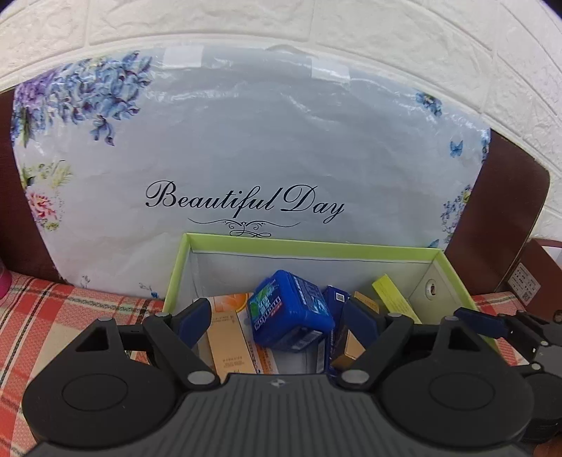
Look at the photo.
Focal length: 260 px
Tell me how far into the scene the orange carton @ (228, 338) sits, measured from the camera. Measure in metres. about 0.20m
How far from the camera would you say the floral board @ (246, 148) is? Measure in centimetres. about 19cm
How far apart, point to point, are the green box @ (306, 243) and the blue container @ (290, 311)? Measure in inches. about 3in
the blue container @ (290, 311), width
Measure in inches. about 3in
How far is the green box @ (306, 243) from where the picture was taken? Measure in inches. about 9in
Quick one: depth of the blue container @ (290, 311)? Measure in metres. about 0.20m
